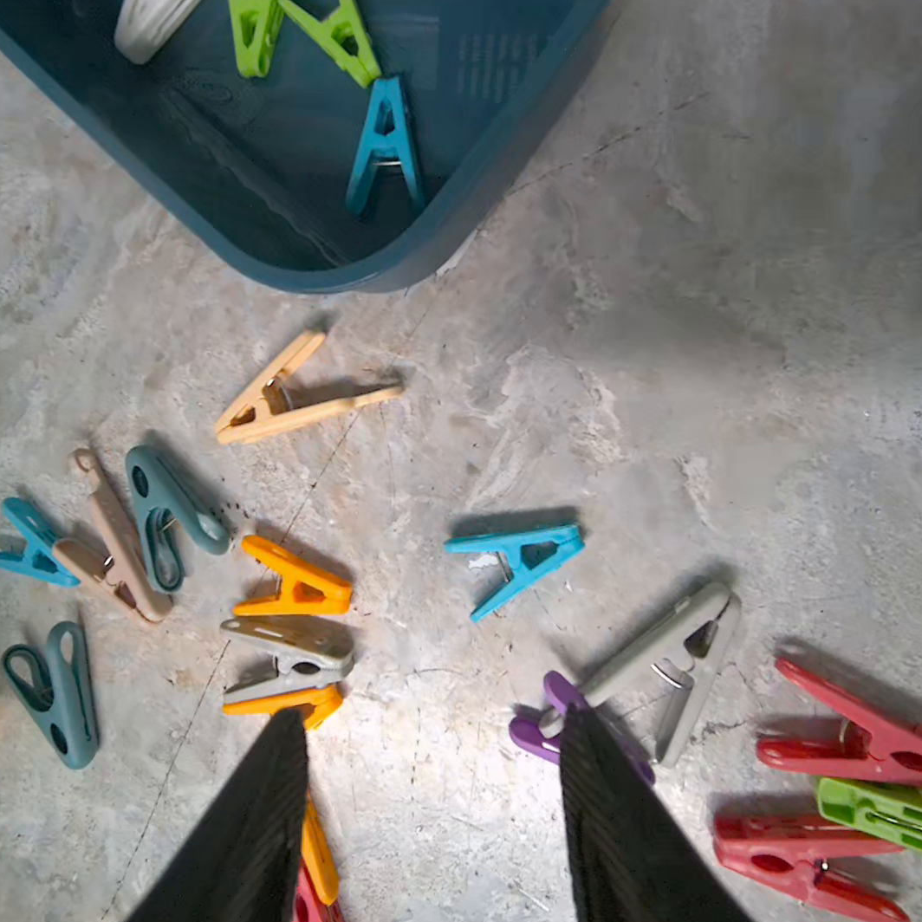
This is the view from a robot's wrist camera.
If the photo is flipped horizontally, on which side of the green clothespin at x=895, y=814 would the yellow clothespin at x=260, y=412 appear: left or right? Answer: right
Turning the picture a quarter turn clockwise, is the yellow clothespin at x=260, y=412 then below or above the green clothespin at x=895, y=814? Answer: above
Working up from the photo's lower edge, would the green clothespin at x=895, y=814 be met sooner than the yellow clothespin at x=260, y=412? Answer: yes
